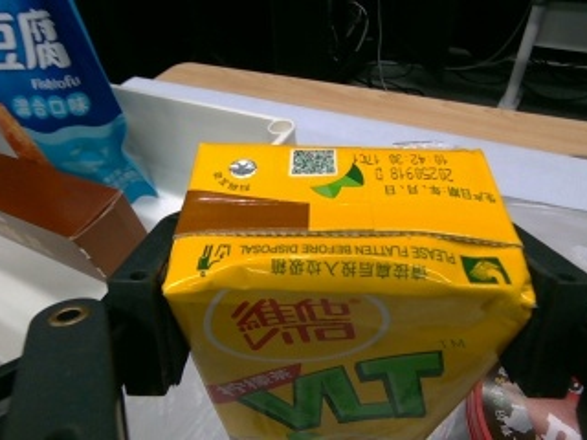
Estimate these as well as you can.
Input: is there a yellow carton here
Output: Yes.
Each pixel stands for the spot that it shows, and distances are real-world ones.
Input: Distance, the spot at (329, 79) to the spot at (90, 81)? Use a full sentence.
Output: The distance separating the spot at (329, 79) and the spot at (90, 81) is roughly 1483 mm.
